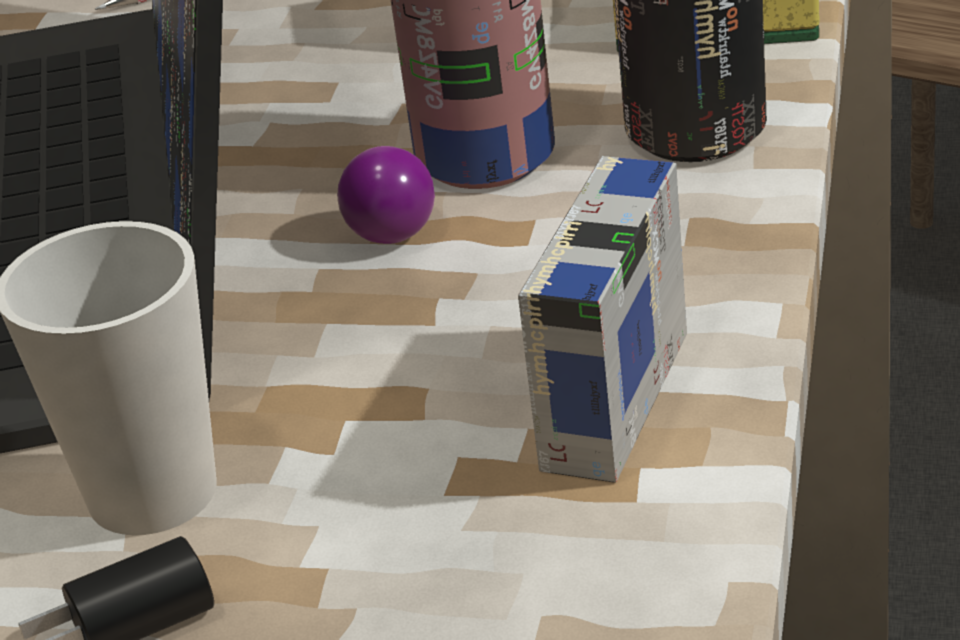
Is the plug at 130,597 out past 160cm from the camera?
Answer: No
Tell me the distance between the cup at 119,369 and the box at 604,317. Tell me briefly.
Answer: I get 15.7cm.
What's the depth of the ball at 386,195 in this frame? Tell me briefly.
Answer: 80.1cm, roughly.
